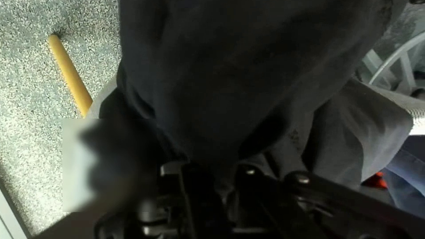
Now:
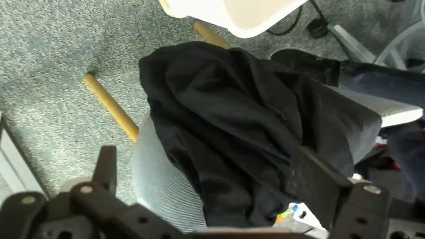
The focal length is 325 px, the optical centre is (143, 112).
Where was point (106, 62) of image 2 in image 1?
[76, 24]
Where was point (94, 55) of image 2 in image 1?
[62, 14]
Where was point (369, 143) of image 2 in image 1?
[387, 156]
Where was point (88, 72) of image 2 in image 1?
[53, 33]
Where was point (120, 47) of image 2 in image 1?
[95, 8]
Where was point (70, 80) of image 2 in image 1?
[30, 39]
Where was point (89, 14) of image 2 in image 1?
out of view
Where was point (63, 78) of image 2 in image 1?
[23, 36]
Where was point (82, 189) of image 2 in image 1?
on the gripper
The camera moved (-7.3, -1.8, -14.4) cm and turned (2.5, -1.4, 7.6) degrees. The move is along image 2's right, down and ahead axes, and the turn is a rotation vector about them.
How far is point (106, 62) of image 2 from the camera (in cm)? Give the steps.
Same point in image 1: (76, 24)
Lens distortion: small
Corrected for the turn = (76, 24) rotated by (-2.5, 1.4, -7.6) degrees = (75, 48)
Shift in x = 75 - 106 = -31 px
Pixels from centre = 75 - 143 = -68 px
Depth = (focal length * move right - pixels from centre * move ahead) / shift = (325 * (-7.3) - (-68) * (-14.4)) / (-31) = (-2372.5 - 979.2) / (-31) = -3351.7 / (-31) = 108.1 cm
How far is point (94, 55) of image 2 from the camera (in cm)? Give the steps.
Same point in image 1: (62, 14)
Lens distortion: small
Corrected for the turn = (62, 14) rotated by (-2.5, 1.4, -7.6) degrees = (60, 41)
Shift in x = 60 - 94 = -34 px
Pixels from centre = 60 - 143 = -83 px
Depth = (focal length * move right - pixels from centre * move ahead) / shift = (325 * (-7.3) - (-83) * (-14.4)) / (-34) = (-2372.5 - 1195.2) / (-34) = -3567.7 / (-34) = 104.9 cm
